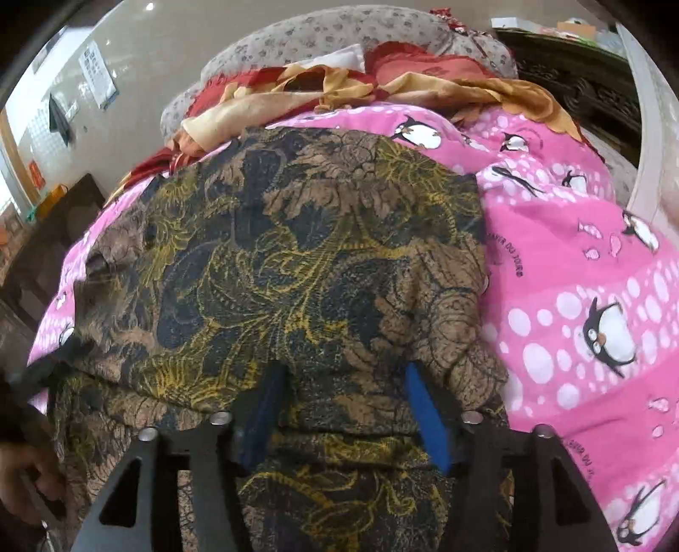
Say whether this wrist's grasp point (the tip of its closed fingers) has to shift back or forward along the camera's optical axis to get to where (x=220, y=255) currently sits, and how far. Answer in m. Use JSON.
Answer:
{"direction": "forward", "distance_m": 0.023}

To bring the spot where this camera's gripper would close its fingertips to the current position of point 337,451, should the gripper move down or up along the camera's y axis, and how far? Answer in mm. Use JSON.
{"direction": "down", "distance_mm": 22}

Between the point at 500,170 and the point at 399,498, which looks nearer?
the point at 399,498

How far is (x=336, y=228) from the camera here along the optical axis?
13.7cm

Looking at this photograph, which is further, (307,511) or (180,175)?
(180,175)

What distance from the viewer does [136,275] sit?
18.6cm

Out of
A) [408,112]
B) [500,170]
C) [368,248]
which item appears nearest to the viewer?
[368,248]

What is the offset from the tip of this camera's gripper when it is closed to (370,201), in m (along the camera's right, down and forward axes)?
(0.016, -0.094, 0.015)

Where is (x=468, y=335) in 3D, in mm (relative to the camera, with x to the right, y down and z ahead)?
(56, 16, 106)

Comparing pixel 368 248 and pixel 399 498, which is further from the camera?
pixel 368 248

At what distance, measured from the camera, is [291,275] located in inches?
5.11

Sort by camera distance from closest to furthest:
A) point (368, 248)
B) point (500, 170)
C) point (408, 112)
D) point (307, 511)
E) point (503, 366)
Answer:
point (307, 511)
point (503, 366)
point (368, 248)
point (500, 170)
point (408, 112)

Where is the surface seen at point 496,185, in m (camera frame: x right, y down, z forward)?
(0.111, -0.082, 0.151)

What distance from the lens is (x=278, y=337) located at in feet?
0.38

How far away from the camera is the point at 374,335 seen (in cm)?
11.0

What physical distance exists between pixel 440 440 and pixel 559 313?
0.10 meters

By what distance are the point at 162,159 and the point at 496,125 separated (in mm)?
511

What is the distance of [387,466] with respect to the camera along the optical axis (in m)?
0.09

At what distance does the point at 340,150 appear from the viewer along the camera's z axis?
0.17 metres

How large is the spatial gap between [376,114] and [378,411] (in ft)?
0.81

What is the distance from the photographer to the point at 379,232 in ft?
0.44

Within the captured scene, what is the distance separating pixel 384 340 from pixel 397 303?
0.70 inches

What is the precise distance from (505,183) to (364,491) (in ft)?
0.66

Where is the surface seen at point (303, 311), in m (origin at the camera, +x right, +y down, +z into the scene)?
(-0.017, 0.005, 0.119)

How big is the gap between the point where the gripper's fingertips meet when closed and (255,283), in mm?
65

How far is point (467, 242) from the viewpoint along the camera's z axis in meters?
0.13

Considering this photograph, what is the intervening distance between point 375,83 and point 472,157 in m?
0.22
